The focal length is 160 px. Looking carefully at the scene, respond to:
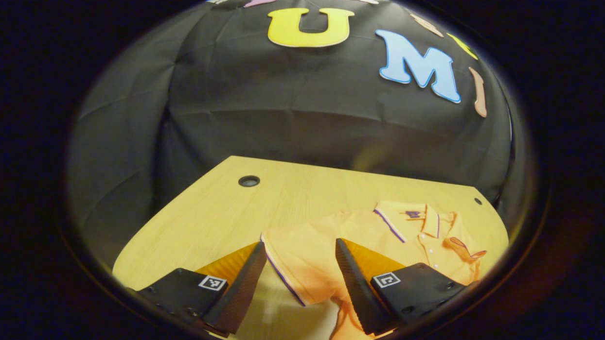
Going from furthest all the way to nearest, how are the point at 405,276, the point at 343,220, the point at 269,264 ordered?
1. the point at 343,220
2. the point at 269,264
3. the point at 405,276

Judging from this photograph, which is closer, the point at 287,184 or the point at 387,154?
the point at 287,184

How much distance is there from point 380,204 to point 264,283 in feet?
0.952

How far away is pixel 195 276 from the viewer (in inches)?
2.26

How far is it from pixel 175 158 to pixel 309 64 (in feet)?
2.458

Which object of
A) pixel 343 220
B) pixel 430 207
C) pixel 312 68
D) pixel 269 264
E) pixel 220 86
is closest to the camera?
pixel 269 264

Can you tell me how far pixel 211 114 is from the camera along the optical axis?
529mm

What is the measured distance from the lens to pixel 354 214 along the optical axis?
0.291 meters

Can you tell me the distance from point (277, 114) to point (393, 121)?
15.28 inches

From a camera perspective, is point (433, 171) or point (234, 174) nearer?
point (234, 174)

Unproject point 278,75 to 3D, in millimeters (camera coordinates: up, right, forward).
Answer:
(362, -80, 453)

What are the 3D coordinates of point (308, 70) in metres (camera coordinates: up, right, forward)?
(0.371, 0.016, 0.436)

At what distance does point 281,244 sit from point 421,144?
0.572 metres

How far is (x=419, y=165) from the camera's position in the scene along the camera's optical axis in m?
0.499

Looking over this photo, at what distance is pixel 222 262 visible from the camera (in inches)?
3.58

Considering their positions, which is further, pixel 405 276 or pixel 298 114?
pixel 298 114

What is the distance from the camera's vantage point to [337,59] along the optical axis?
40.4 centimetres

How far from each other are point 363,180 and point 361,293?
410mm

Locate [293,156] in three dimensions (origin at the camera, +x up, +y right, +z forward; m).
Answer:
(0.052, -0.032, 0.565)

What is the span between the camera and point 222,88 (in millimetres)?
483

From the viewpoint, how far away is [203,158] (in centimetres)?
61.0

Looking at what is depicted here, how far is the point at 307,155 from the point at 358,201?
271mm

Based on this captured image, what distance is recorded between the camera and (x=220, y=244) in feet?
0.717
